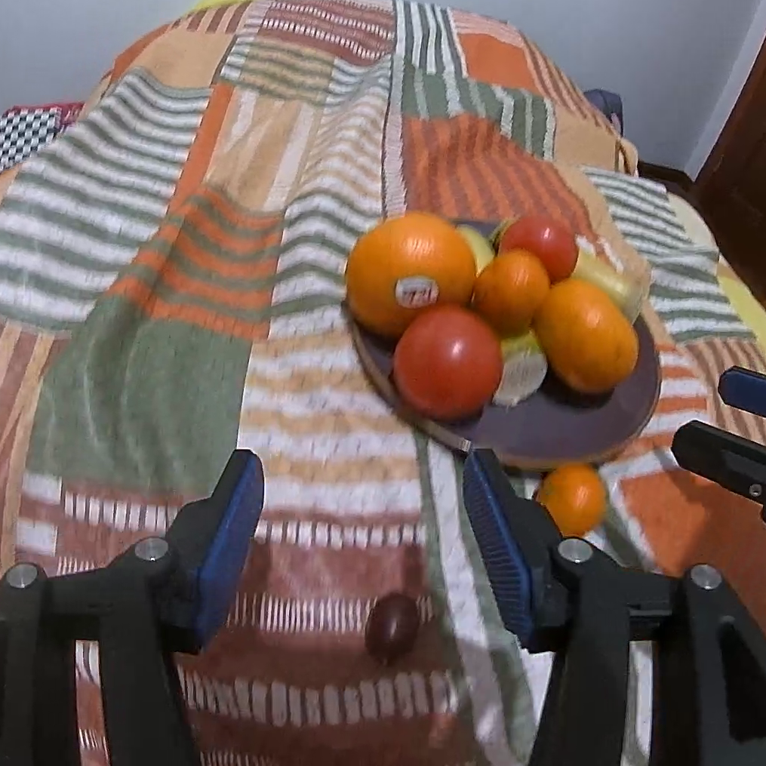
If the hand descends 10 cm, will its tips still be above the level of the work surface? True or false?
False
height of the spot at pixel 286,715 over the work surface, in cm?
1.7
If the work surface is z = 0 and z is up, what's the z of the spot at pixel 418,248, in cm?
5.5
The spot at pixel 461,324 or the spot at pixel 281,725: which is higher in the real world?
spot at pixel 461,324
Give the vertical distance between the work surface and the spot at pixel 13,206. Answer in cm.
2.0
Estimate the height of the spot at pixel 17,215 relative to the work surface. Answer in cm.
1.5
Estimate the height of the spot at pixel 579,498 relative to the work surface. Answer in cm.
2.7
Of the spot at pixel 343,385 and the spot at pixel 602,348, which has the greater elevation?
spot at pixel 602,348
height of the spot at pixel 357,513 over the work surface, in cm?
0.0
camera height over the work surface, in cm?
19.2
